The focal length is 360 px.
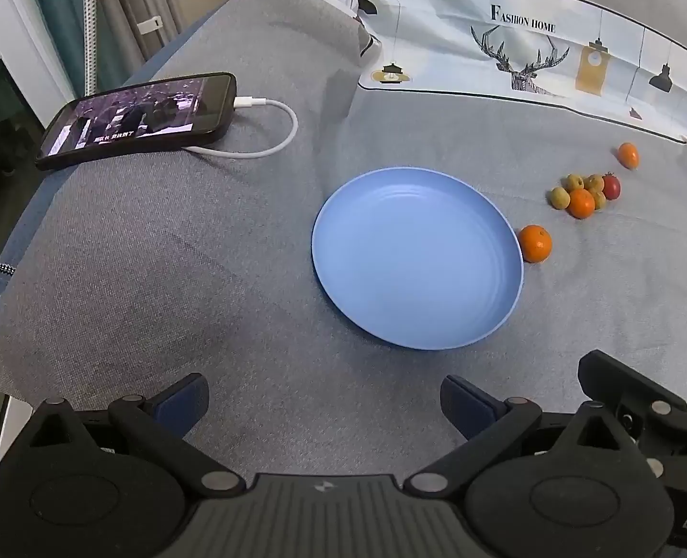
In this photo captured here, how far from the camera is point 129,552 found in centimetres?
3.4

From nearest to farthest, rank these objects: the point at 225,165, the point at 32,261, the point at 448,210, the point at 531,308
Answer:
the point at 32,261 → the point at 225,165 → the point at 531,308 → the point at 448,210

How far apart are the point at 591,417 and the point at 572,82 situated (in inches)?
26.85

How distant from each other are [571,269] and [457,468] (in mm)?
350

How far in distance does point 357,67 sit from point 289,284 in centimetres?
30.6

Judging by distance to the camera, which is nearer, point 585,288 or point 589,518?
point 589,518

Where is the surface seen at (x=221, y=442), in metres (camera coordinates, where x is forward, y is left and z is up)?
(0.185, 0.071, -0.096)

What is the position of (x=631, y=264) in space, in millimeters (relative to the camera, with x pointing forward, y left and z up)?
(326, -350, 21)

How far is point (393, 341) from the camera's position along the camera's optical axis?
0.271 metres

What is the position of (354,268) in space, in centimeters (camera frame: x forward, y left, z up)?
(31.8, -1.0, 1.0)

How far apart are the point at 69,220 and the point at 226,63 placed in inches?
7.38

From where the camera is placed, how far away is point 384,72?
0.512 m

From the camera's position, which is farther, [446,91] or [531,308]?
[446,91]

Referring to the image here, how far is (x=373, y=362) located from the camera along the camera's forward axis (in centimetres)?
28.3

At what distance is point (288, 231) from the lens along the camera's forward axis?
0.282 metres

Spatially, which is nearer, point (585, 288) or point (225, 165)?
point (225, 165)

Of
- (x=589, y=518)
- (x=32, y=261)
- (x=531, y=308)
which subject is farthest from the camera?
(x=531, y=308)

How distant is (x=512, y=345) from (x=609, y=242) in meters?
0.208

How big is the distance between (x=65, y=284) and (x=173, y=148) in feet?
0.361

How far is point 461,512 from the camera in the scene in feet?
0.166

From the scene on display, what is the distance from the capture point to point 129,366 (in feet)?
0.516

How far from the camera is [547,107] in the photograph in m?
0.456

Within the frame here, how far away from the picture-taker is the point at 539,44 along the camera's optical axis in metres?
0.453
